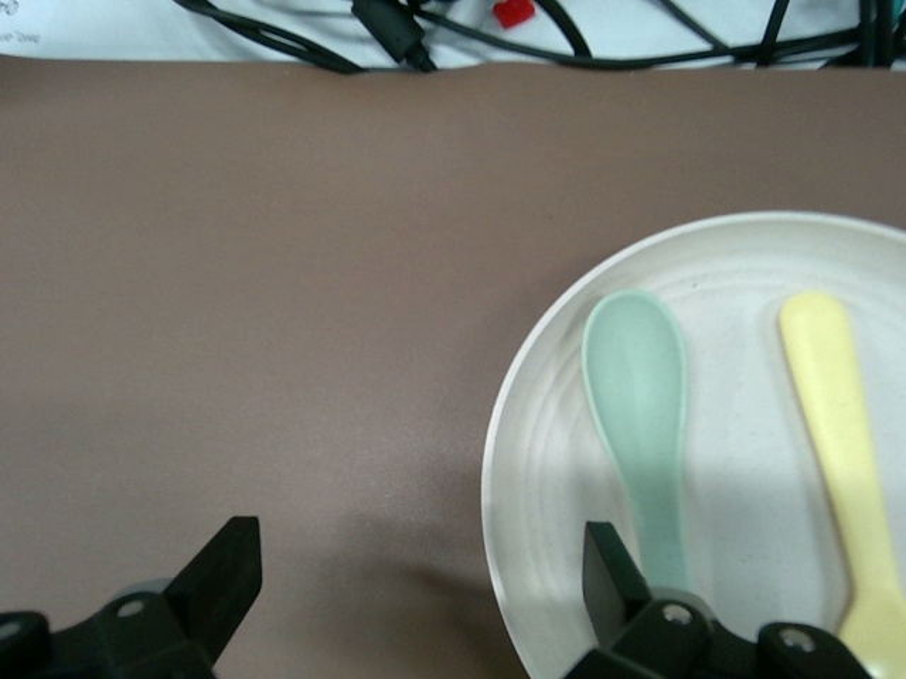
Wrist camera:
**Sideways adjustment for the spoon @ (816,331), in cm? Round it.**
right 14

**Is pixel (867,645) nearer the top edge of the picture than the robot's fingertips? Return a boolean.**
false

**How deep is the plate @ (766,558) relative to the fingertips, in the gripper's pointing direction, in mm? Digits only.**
23

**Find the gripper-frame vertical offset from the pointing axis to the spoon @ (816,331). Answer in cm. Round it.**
up 6

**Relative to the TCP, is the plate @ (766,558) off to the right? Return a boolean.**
true

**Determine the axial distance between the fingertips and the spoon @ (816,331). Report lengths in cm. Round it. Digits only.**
4

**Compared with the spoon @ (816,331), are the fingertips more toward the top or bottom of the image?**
bottom

